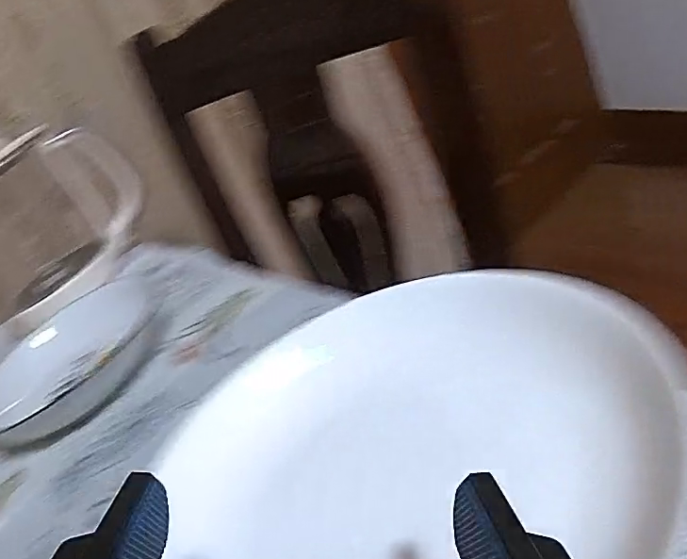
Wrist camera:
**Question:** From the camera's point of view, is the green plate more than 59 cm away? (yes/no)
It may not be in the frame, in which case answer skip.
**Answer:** skip

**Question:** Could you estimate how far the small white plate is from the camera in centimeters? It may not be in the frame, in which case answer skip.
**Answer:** approx. 24.0 cm

